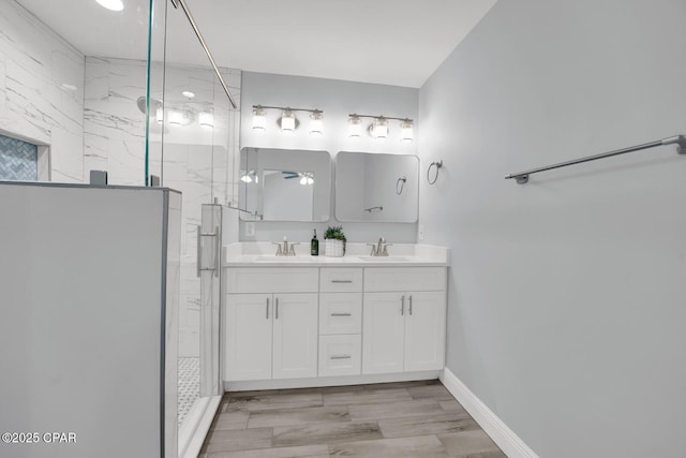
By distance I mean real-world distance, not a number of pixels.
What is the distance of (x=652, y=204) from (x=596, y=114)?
388mm

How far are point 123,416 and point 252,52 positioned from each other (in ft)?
7.49

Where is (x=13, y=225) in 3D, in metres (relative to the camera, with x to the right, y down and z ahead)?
(-0.92, -0.01, 0.86)

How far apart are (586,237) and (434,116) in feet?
5.35

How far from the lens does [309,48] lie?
2.21 m

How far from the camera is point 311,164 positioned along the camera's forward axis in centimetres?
263

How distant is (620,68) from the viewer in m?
1.03

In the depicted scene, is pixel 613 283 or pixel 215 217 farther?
pixel 215 217

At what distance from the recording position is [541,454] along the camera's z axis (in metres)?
1.33

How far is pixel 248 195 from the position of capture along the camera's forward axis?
254cm

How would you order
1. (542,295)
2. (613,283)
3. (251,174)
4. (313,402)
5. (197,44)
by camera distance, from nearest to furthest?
(613,283) → (542,295) → (197,44) → (313,402) → (251,174)

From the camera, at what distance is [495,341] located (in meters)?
1.66

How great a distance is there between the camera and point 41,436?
88 centimetres

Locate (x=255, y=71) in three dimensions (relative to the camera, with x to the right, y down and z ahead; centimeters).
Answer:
(-72, -129, 254)

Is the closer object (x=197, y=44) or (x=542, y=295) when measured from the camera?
(x=542, y=295)

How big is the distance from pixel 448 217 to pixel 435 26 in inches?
48.4

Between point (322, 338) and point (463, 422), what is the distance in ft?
3.17

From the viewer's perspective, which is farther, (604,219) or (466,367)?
(466,367)

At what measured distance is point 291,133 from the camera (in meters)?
2.62

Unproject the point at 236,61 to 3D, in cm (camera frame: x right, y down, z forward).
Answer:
(-83, -129, 240)

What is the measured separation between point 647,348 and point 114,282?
5.27 feet

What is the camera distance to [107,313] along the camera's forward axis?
2.98 feet

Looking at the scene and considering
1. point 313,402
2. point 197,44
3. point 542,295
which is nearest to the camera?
point 542,295
